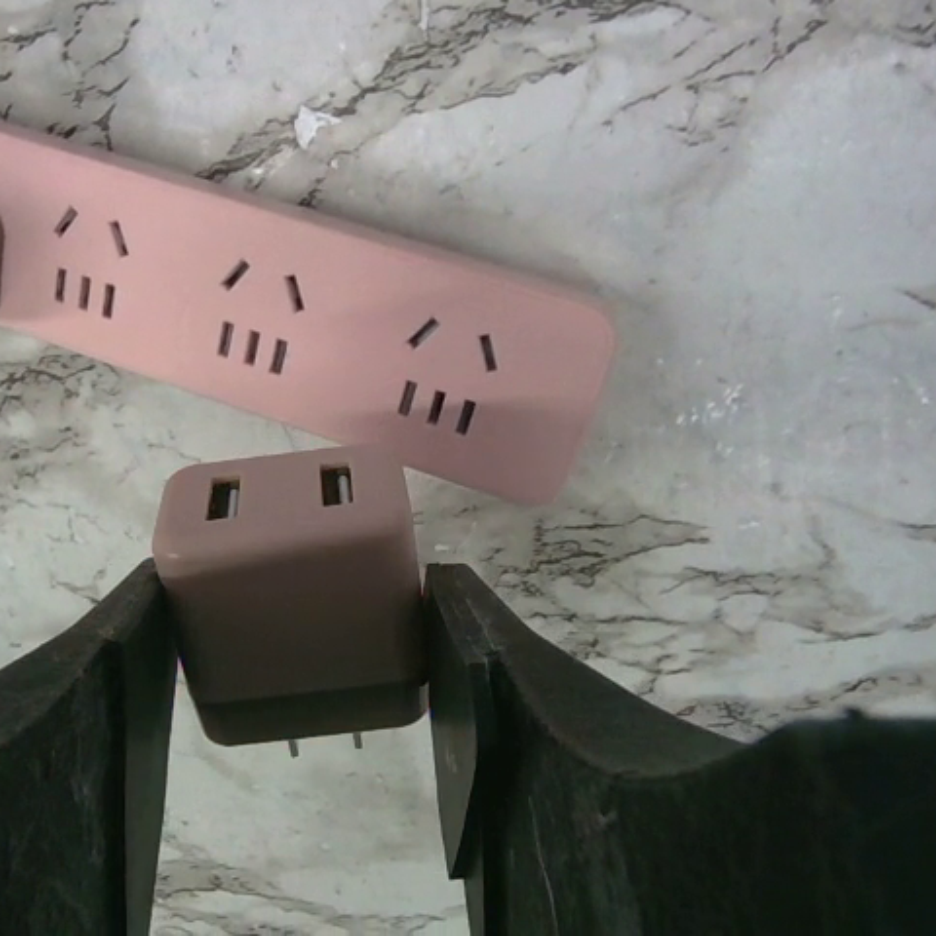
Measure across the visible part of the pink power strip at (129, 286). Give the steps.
Actual span ≈ 4.5 cm
Endpoints: (105, 360), (168, 171)
Apparent span = √((168 - 105)² + (360 - 171)²) = 199 px
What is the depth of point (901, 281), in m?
0.167
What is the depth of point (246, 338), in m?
0.183
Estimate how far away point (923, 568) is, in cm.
18.3
